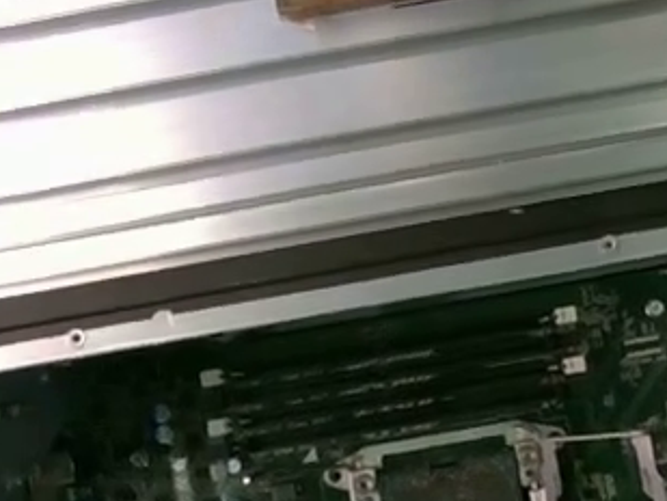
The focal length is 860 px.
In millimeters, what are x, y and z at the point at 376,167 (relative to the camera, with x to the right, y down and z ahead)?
(21, -38, 400)

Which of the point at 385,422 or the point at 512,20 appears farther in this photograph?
the point at 512,20

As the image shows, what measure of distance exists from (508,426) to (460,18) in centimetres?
18.9

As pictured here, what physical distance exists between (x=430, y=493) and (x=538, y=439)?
51mm

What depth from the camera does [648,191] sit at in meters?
0.210

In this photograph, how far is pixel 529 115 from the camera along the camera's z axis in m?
0.392

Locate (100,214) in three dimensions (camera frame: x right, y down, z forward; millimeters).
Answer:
(-106, -15, 416)

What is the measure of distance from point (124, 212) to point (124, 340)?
7.74 inches

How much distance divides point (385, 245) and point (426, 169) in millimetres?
183

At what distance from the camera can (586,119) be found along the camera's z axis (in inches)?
15.26

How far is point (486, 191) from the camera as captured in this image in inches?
15.34

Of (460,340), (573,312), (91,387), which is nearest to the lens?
(573,312)

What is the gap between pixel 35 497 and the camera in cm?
35.1

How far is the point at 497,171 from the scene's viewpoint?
1.281ft

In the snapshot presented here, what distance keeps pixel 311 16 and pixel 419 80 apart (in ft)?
0.188

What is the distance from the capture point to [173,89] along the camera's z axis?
42.0 cm

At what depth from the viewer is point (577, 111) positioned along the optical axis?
38.9 cm

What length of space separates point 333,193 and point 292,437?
0.369 ft

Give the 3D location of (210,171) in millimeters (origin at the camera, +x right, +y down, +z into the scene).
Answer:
(-55, -35, 411)

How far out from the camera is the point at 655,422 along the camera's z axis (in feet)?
1.124

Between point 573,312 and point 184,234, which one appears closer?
point 573,312

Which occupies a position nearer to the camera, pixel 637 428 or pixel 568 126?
pixel 637 428

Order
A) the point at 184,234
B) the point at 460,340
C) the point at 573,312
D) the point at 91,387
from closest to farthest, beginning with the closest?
the point at 573,312
the point at 460,340
the point at 91,387
the point at 184,234
